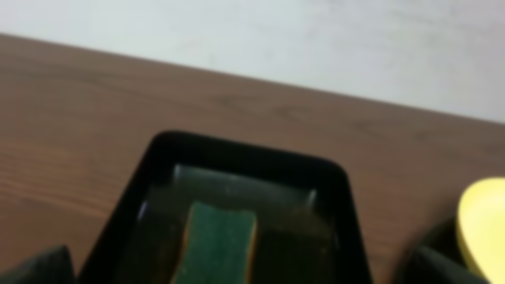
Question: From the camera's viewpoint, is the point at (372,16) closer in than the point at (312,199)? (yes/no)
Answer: no

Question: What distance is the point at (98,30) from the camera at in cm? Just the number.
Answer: 57.6

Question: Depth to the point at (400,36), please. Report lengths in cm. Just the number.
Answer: 56.7

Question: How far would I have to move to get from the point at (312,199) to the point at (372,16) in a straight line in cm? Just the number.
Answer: 32.3

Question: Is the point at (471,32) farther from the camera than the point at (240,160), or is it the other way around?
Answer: point at (471,32)

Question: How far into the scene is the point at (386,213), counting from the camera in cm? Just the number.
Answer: 38.4

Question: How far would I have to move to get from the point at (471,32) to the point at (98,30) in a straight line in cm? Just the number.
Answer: 56.8

